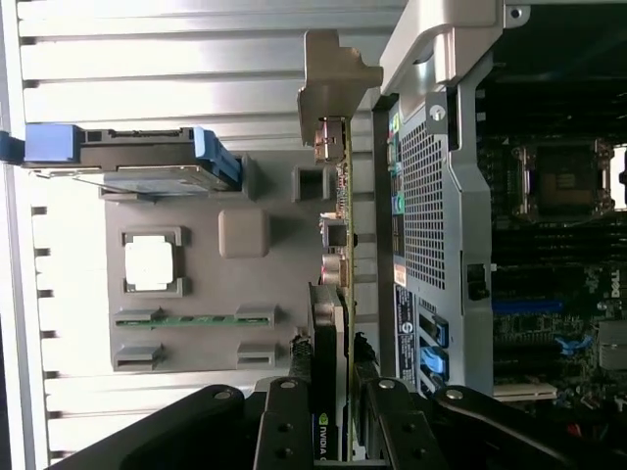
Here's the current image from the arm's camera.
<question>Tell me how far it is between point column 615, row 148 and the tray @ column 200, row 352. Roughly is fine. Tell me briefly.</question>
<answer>Approximately 44 centimetres.</answer>
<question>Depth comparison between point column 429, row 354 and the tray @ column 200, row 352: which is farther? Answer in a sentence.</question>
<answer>The more distant is the tray @ column 200, row 352.</answer>
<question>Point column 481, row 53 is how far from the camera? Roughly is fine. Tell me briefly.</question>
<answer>21 centimetres.</answer>
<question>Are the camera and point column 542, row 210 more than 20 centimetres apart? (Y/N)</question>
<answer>Y</answer>
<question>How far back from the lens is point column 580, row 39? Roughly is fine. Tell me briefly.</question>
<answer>About 26 centimetres from the camera.</answer>
